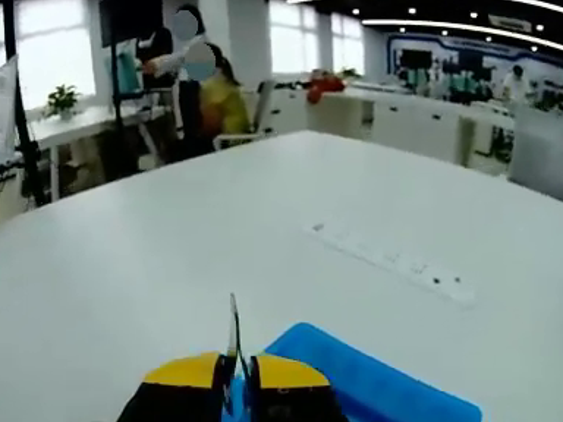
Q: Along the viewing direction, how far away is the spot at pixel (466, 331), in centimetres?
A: 27.9 cm
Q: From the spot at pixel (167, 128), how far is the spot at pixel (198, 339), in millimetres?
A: 2184 mm
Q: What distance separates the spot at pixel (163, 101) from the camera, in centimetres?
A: 215.7 cm
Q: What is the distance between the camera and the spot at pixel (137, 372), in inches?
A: 9.2 in
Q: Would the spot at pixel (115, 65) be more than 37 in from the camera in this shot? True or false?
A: true
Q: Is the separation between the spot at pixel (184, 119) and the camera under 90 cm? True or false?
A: false
